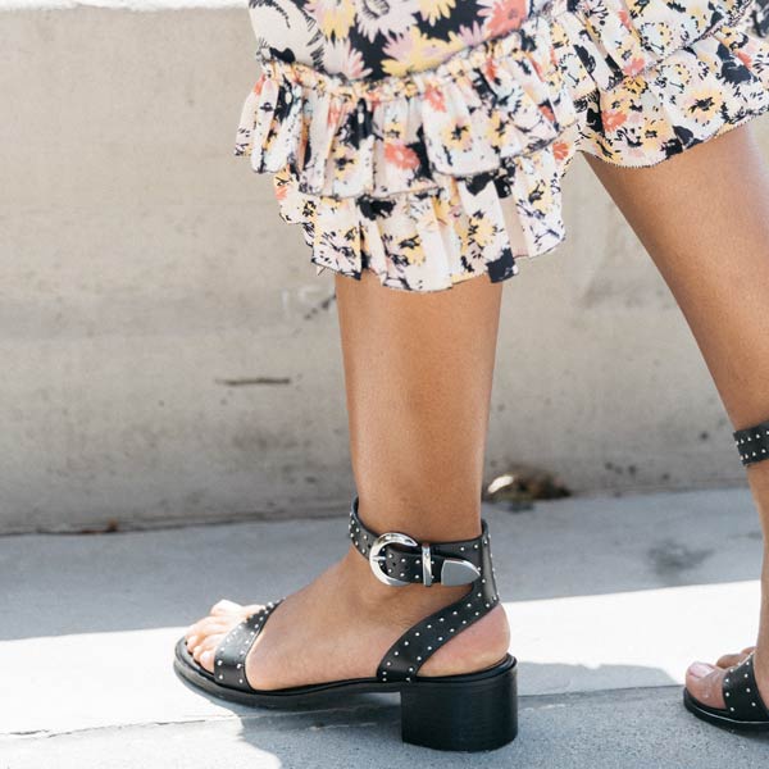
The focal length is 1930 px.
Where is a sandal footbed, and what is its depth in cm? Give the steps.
Location: (317, 688)
Edge pixels: (186, 681), (514, 665)
Size in pixels = √((514 − 186)² + (681 − 665)²) = 328 px
Actual size ≈ 24.9 cm
Depth = focal length × actual size / size in pixels = 1930 × 24.9 / 328 = 146.5 cm
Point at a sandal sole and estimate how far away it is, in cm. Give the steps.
Location: (422, 701)
Edge pixels: (176, 670), (517, 714)
Size in pixels = √((517 − 176)² + (714 − 670)²) = 344 px
Actual size ≈ 24.8 cm
Depth = focal length × actual size / size in pixels = 1930 × 24.8 / 344 = 139.1 cm
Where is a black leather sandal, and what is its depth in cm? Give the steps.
Location: (400, 664)
Edge pixels: (174, 659), (508, 654)
Size in pixels = √((508 − 174)² + (659 − 654)²) = 334 px
Actual size ≈ 24.0 cm
Depth = focal length × actual size / size in pixels = 1930 × 24.0 / 334 = 138.7 cm
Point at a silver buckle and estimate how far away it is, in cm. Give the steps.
Location: (447, 569)
Edge pixels: (369, 551), (479, 576)
Size in pixels = √((479 − 369)² + (576 − 551)²) = 113 px
Actual size ≈ 8.1 cm
Depth = focal length × actual size / size in pixels = 1930 × 8.1 / 113 = 138.3 cm
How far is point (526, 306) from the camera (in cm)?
186.2
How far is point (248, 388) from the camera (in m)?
1.840
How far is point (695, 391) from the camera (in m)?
1.908
